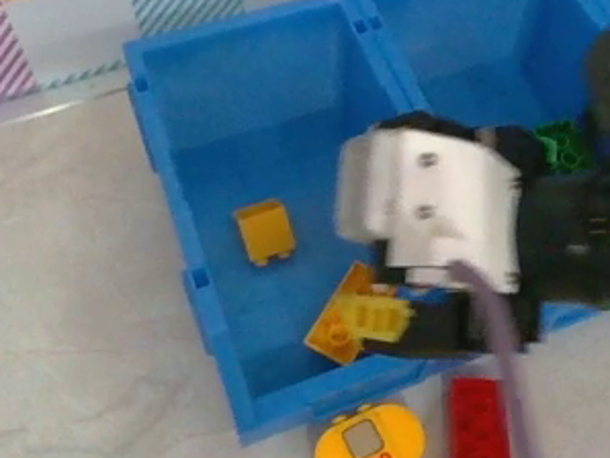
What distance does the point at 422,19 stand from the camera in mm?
559

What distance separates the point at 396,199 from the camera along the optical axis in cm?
29.5

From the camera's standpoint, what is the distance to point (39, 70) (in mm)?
631

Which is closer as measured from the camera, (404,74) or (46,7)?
(404,74)

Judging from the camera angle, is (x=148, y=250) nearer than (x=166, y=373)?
No

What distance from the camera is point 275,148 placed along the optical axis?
0.594 meters

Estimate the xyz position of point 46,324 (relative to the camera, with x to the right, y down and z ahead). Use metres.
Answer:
(-0.165, 0.059, 0.534)

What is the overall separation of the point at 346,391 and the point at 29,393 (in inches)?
7.81

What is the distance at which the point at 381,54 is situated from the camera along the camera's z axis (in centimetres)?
49.6

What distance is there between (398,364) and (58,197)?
0.275 m

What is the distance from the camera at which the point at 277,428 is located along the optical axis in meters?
0.467

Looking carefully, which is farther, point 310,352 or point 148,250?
point 148,250

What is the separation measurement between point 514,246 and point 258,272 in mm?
246

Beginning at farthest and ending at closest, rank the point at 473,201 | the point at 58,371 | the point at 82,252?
the point at 82,252
the point at 58,371
the point at 473,201

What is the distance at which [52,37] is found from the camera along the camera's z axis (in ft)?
1.994

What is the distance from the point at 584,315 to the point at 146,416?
0.905ft

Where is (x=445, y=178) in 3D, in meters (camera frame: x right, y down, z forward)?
(0.053, -0.019, 0.302)

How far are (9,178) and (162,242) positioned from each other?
0.414 ft

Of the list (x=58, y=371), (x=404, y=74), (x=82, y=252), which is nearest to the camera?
(x=404, y=74)

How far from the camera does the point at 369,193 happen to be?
29.7 cm

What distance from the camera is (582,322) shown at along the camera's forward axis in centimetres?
52.7

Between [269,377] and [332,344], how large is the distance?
4.6cm

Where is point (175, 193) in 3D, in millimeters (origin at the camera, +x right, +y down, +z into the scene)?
(-71, -21, 449)
